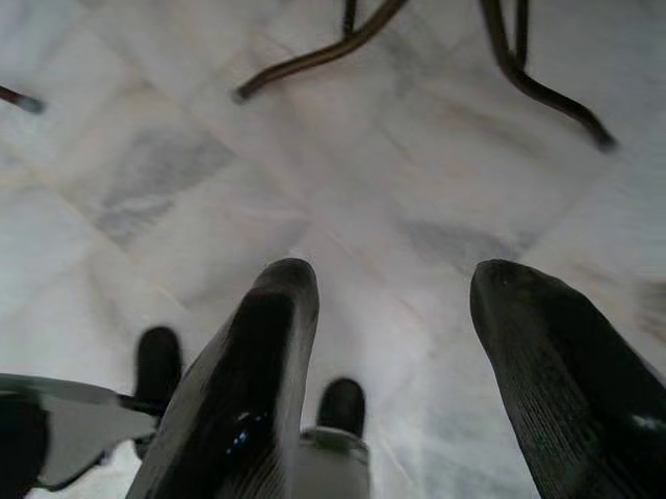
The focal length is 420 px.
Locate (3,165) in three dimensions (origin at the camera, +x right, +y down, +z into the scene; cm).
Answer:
(-60.0, -15.2, 75.9)

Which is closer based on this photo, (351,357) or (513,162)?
(351,357)

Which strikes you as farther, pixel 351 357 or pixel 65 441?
pixel 351 357

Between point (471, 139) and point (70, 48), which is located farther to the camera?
point (70, 48)

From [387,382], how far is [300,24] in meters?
0.676

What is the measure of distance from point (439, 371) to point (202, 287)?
38.7 centimetres

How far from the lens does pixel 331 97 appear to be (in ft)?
2.484

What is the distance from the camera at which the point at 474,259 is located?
0.653 meters

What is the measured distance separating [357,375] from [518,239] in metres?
0.331

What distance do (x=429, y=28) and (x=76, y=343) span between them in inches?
32.70

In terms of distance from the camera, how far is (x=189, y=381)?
66 millimetres

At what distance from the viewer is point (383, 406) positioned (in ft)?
2.024

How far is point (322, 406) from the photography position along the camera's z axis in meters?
0.616

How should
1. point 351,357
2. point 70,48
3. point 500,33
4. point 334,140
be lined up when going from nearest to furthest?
1. point 500,33
2. point 351,357
3. point 334,140
4. point 70,48

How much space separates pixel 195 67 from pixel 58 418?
0.663 meters

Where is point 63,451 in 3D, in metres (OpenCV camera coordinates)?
(-0.238, 0.179, 0.370)

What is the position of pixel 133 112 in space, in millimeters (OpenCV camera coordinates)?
(-373, -254, 777)

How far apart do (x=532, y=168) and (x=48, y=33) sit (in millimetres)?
969

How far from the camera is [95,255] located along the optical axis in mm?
689

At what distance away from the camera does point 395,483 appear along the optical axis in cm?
59.8

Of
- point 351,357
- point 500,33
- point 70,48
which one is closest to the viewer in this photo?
point 500,33

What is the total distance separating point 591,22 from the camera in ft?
2.805

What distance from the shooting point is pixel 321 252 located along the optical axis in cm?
66.8
